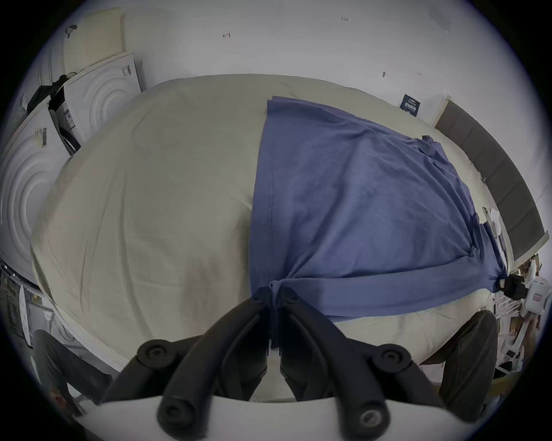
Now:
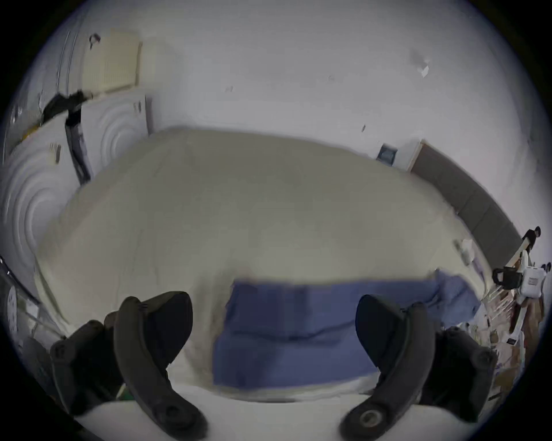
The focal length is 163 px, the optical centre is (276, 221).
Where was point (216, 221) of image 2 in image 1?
[199, 151]
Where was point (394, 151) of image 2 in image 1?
[417, 103]
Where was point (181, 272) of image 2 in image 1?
[144, 219]
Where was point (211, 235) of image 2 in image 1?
[189, 168]
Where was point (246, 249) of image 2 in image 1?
[236, 180]
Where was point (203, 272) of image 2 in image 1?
[171, 217]
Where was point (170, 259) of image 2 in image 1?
[135, 205]
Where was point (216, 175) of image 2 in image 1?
[207, 109]
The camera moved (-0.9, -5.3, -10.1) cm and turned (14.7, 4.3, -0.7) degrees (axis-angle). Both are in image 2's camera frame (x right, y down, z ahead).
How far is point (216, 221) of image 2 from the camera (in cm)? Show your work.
Match in image 1: (199, 151)
Lens distortion: too large to triangulate
Estimated depth ≈ 33.4 cm
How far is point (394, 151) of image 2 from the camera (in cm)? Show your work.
Match in image 1: (417, 103)
Lens distortion: too large to triangulate
Estimated depth ≈ 105.5 cm
